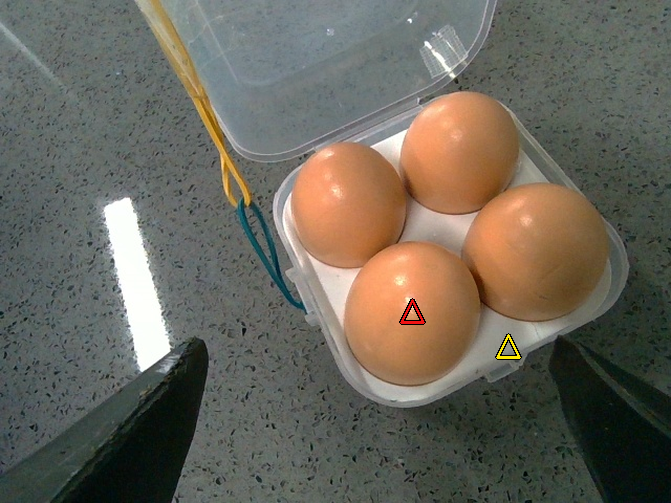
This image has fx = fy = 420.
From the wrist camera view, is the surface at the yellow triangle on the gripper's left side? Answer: no
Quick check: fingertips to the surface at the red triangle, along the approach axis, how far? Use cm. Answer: 1.9 cm from the fingertips.
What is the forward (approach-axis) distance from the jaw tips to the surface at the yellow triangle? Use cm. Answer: The surface at the yellow triangle is 2.6 cm ahead.
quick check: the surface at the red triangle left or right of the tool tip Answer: Pretty sure it's right.
